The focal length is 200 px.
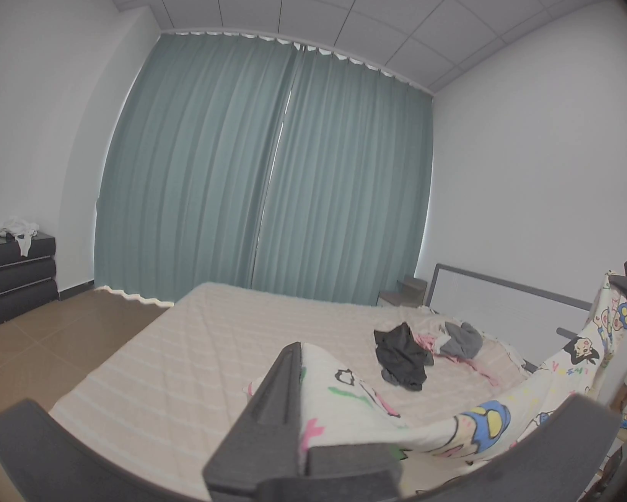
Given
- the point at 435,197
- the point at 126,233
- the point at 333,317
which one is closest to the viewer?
the point at 333,317

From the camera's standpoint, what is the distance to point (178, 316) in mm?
815

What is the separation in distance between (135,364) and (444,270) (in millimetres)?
2142

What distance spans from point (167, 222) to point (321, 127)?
164.5 cm

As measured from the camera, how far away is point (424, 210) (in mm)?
1987

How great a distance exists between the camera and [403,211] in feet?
6.40

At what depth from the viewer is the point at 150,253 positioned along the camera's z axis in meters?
1.48

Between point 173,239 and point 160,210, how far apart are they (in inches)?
11.41

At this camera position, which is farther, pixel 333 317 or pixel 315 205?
pixel 315 205

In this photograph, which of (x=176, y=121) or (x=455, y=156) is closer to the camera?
(x=176, y=121)

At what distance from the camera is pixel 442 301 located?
158.0 cm

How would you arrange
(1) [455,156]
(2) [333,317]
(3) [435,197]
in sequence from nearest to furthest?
(2) [333,317], (1) [455,156], (3) [435,197]

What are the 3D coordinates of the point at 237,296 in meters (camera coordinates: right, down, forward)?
(-0.509, 0.314, 1.268)

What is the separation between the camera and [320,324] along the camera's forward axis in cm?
112.0

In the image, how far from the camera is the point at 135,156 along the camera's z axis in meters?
1.30

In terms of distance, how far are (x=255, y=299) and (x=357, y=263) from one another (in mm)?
1020

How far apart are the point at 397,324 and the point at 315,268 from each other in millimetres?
838

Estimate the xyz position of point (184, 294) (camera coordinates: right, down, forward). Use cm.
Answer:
(-117.5, 40.9, 159.3)

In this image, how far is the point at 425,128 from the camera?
1.90 m

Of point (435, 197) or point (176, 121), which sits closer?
point (176, 121)

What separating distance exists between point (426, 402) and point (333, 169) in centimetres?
174.9

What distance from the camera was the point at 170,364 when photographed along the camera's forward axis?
51.4 cm

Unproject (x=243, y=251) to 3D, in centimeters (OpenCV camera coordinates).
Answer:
(-59.3, 0.2, 162.9)
